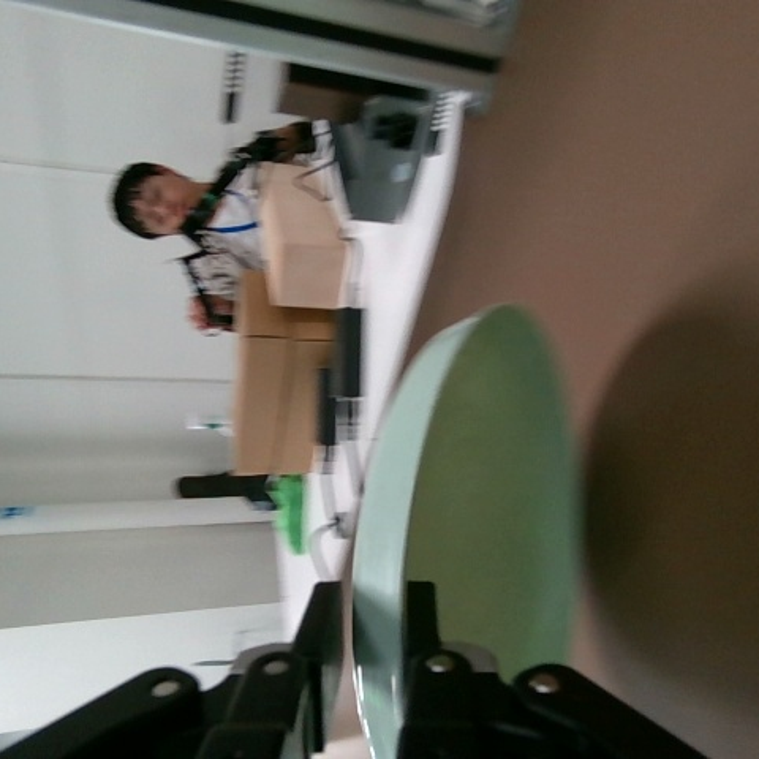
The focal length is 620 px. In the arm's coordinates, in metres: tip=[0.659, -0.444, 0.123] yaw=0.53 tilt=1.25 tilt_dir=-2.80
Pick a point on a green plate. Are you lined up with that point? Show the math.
Green plate: at (472, 486)
Going straight down, the gripper lands at: (737, 574)
Gap right in the picture ≈ -0.057 m
Gap up in the picture ≈ 0.030 m
Picture right, in the arm's axes = (cos(yaw), sin(yaw)) = (cos(0.53), sin(0.53)) = (0.863, 0.506)
Picture up, in the arm's axes = (-sin(yaw), cos(yaw)) = (-0.506, 0.863)
Move = gap right × picture right + gap up × picture up = -0.057 × (0.863, 0.506) + 0.030 × (-0.506, 0.863) = (-0.064, -0.003) m
Goal = tip + move = (0.659, -0.444) + (-0.064, -0.003) = (0.595, -0.447) m
Distance to move = √((-0.064)² + (-0.003)²) = 0.064 m
Lined up (within 0.02 m)? 0.064 ≥ 0.02, so no
